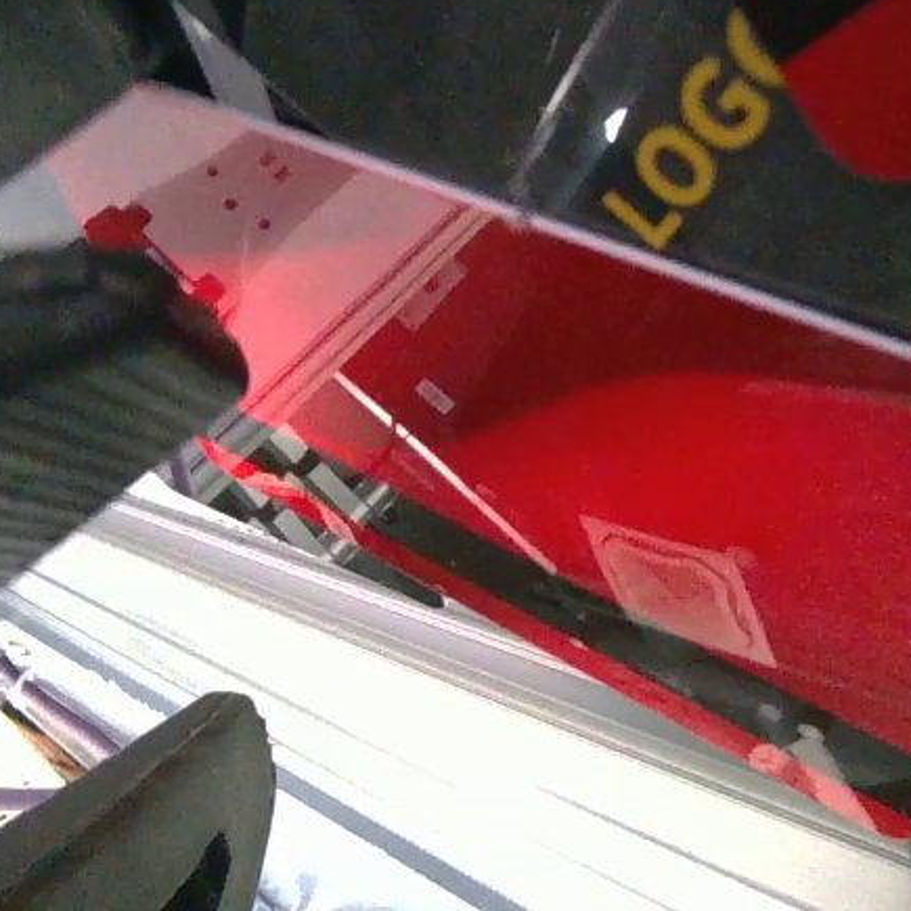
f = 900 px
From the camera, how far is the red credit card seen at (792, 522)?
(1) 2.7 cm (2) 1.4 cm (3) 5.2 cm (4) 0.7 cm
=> 3
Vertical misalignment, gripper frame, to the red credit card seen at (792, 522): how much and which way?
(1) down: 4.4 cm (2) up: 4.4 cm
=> 2
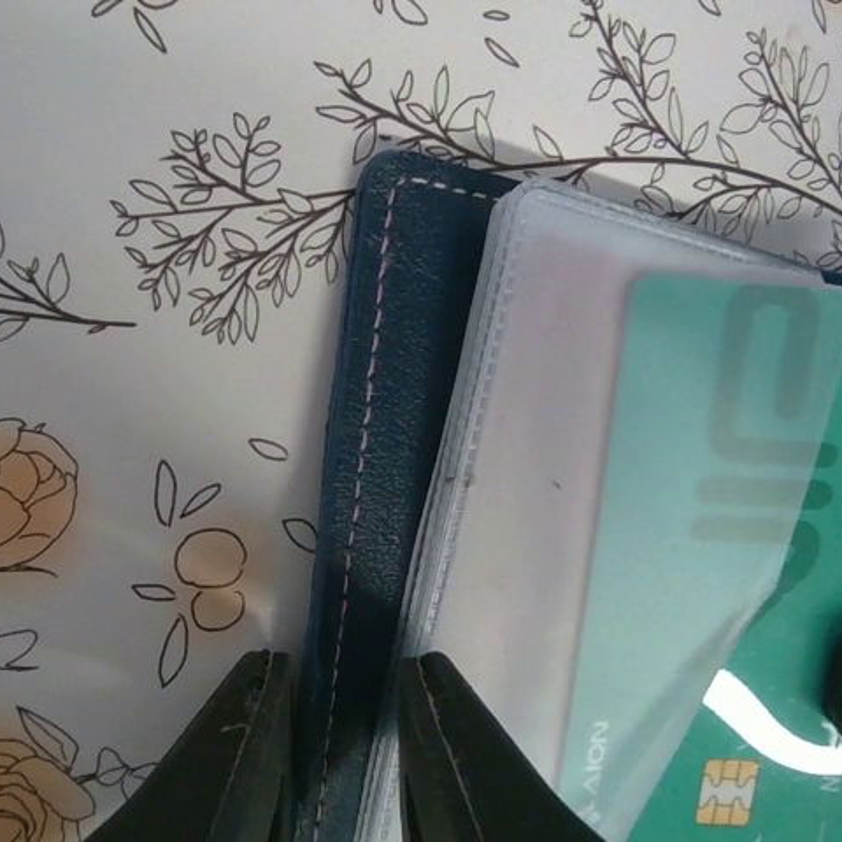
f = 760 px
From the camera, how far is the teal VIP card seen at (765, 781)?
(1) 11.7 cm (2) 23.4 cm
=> 1
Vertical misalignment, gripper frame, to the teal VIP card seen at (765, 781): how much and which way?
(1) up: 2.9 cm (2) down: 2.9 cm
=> 2
